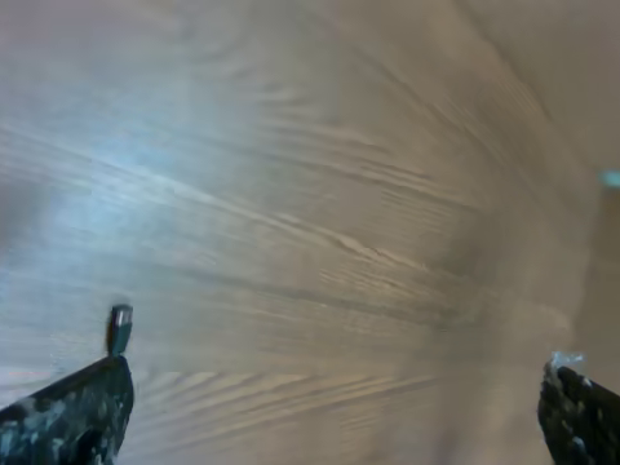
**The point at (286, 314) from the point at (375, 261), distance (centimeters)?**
Roughly 14.3 centimeters

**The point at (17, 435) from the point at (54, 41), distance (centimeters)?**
Roughly 31.0 centimeters

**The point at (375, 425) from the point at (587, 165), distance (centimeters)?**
Roughly 84.1 centimeters

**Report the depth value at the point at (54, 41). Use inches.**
Roughly 11.7 inches

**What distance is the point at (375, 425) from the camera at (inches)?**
Roughly 22.3 inches

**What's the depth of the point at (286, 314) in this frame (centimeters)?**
Roughly 44.9 centimeters

